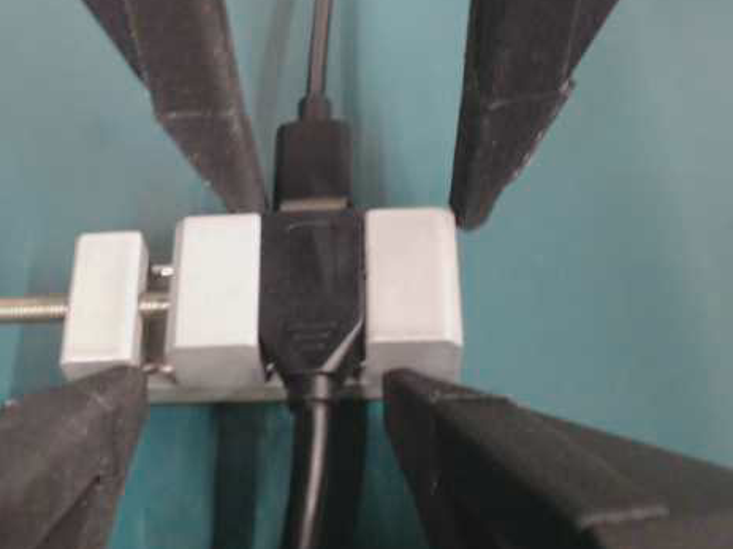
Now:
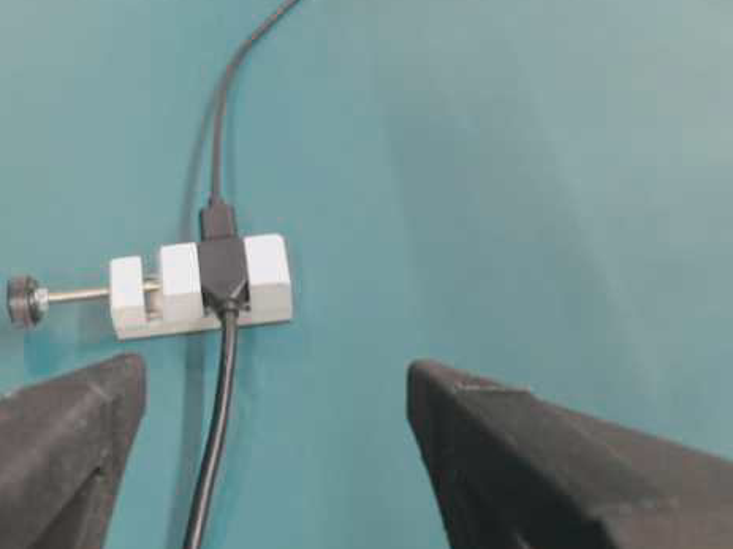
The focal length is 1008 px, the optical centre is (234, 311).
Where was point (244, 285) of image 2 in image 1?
[356, 337]
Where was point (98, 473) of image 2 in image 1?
on the gripper
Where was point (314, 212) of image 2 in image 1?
hidden
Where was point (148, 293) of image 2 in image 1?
[147, 322]
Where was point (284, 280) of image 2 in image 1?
[448, 336]
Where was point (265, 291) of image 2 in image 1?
[401, 349]
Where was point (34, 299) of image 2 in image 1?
out of view
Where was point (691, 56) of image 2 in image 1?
out of view
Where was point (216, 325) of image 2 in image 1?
[288, 395]
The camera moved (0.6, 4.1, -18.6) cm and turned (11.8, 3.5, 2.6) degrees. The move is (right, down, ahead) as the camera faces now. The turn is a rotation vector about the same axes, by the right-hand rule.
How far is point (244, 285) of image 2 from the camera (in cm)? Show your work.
Match in image 1: (356, 337)
Lens distortion: small
With the camera's turn undone = (356, 337) rotated by (-11.8, -3.5, -2.6) degrees = (302, 544)
Parallax in y = 544 - 285 = 259 px
Pixels from centre = 544 - 311 = 233 px
Depth = (focal length × move down - pixels from centre × move ahead) / parallax = (1008 × 4.1 - 233 × (-18.6)) / 259 = (4132.8 - (-4333.8)) / 259 = 8466.6 / 259 = 32.7 cm
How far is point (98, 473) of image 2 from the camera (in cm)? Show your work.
Match in image 1: it moves with the camera, so can't triangulate
Estimated depth ≈ 14.3 cm
